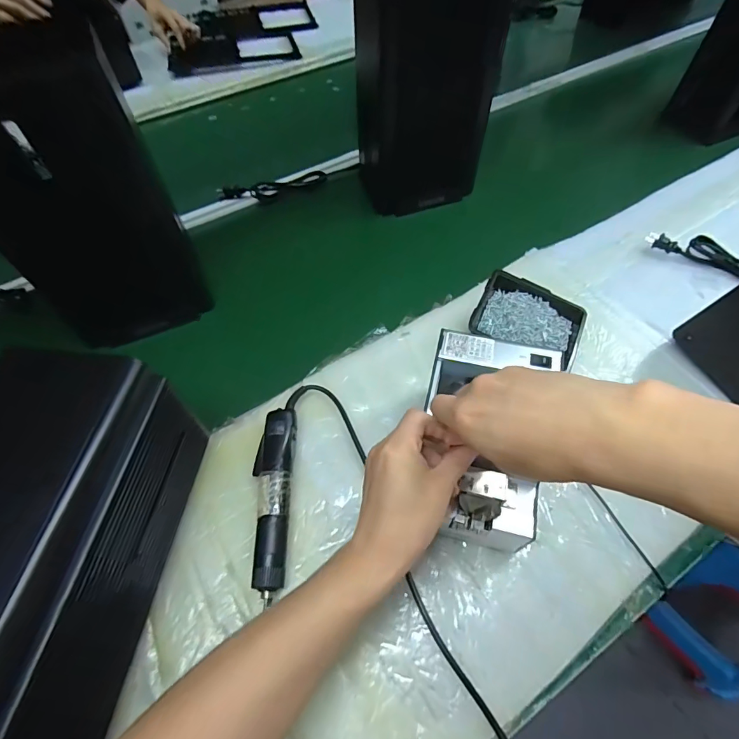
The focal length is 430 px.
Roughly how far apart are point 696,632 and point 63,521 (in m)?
1.27

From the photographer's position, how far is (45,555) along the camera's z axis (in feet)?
0.99

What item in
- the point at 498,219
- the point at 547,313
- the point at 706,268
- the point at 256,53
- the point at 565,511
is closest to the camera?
the point at 565,511

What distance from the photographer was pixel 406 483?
12.59 inches

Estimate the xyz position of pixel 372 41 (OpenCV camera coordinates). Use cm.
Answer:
(0.5, -46.6, 60.9)

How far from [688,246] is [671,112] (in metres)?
0.43

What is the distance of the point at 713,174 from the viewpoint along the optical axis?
84.4 centimetres

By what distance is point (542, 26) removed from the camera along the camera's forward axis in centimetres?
134.7

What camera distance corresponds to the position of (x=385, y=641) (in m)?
0.42

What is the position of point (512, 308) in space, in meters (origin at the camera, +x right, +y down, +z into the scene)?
(0.193, -0.083, 0.578)

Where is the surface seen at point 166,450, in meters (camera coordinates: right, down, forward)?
(-0.196, 0.078, 0.414)

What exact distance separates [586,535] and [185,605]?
1.428ft

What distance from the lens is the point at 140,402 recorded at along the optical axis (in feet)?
1.25

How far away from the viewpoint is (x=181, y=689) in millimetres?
274

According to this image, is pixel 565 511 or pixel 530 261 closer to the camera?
pixel 565 511

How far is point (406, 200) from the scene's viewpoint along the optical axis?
792 mm

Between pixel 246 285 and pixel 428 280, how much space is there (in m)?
0.34

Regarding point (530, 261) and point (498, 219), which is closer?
point (530, 261)

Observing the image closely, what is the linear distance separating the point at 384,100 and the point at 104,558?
0.66 metres

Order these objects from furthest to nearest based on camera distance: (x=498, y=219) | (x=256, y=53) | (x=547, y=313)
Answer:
(x=256, y=53) > (x=498, y=219) > (x=547, y=313)

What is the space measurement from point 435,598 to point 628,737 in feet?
3.07

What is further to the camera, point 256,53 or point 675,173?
point 256,53

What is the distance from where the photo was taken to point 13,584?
0.28m
